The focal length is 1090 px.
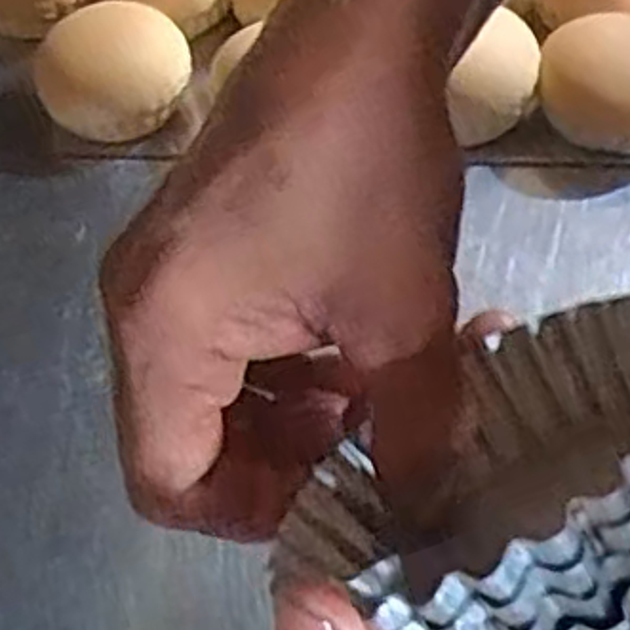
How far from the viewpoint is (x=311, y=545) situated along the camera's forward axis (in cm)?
26.1

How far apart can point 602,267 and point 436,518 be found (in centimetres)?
40.3

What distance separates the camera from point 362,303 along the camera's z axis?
0.239 m

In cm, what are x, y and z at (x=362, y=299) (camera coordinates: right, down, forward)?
(1.0, -0.4, 23.9)

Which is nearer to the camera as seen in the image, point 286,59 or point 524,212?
point 286,59

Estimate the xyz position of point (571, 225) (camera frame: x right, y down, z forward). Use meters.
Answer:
(0.148, -0.052, 0.634)

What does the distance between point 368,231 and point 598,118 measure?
0.405 m

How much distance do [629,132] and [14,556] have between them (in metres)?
0.389

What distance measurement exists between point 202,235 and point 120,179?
0.419 metres

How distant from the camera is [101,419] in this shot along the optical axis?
0.554 m

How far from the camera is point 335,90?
238mm

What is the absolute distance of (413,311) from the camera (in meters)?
0.240

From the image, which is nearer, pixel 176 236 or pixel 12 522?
pixel 176 236

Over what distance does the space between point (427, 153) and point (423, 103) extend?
0.037 feet

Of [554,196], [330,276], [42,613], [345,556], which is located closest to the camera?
[330,276]

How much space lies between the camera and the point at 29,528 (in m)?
0.525

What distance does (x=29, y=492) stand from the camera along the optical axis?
53.6 centimetres

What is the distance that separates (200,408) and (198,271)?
0.104 ft

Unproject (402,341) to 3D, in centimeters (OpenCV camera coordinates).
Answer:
(1.9, 0.5, 24.2)

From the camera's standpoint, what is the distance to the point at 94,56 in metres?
0.631

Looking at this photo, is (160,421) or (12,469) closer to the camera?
(160,421)

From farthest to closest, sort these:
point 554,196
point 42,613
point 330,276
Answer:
1. point 554,196
2. point 42,613
3. point 330,276

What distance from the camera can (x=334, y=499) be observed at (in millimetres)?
271
